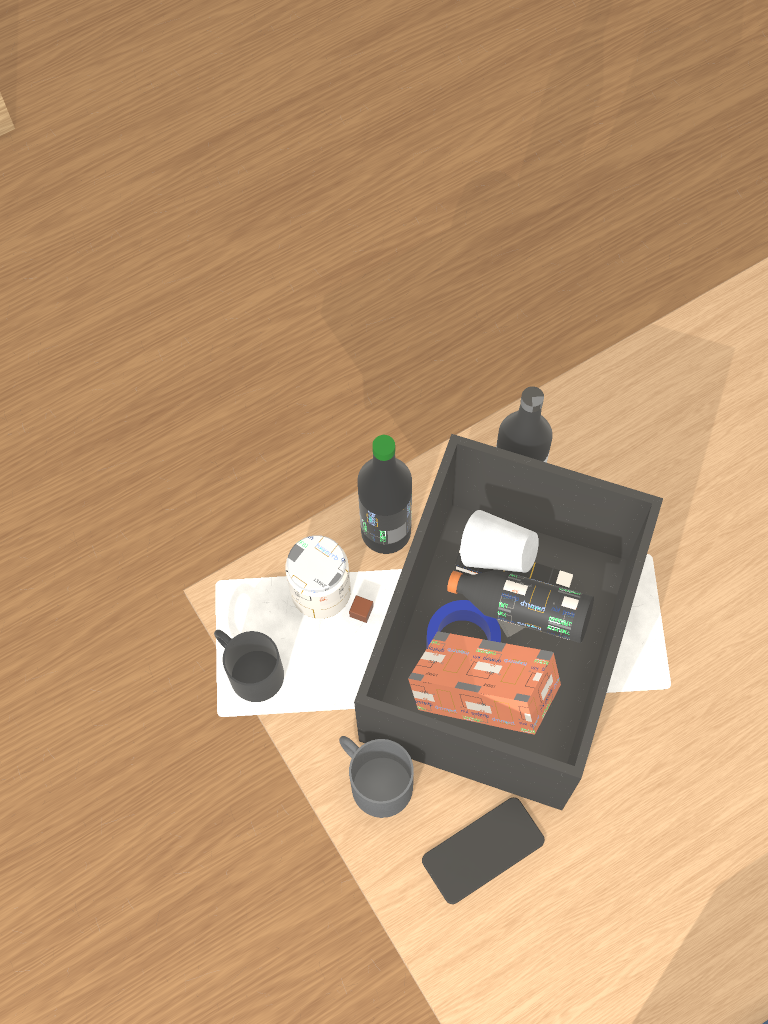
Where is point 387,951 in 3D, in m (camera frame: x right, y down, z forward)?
(0.006, 0.812, 2.515)

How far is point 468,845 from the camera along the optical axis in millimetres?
1870

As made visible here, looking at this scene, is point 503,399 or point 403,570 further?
point 503,399

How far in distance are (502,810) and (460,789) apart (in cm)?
6.5

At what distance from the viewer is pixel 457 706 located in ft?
5.96

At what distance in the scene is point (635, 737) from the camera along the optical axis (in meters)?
1.93

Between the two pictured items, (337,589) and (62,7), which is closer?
(337,589)

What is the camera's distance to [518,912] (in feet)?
6.05

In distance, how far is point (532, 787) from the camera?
1.83 meters

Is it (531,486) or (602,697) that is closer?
(602,697)

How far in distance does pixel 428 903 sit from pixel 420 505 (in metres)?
0.59

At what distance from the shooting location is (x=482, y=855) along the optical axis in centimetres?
186.4

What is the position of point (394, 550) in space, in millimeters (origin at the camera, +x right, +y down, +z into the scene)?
(16, 58, 2037)

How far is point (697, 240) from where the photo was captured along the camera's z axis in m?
3.10

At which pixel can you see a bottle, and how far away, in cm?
(526, 602), 184.2 cm

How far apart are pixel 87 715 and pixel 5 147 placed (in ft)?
4.61

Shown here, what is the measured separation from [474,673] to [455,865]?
27.5 centimetres

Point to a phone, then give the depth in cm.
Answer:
[483,850], 186.7 cm

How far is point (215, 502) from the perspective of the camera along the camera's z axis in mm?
2865
